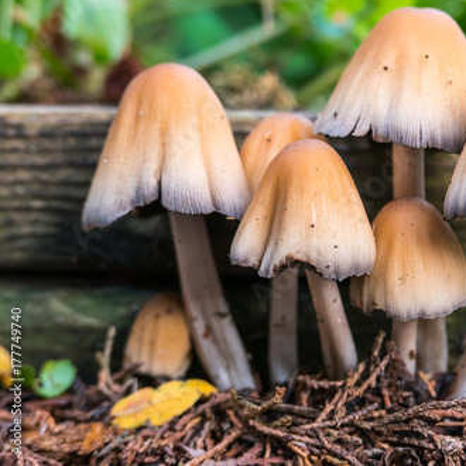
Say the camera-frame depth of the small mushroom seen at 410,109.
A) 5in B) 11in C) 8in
C)
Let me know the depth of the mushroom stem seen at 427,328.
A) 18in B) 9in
B)
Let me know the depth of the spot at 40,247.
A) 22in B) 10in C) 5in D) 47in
B)
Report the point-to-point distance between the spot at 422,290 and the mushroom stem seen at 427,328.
1in
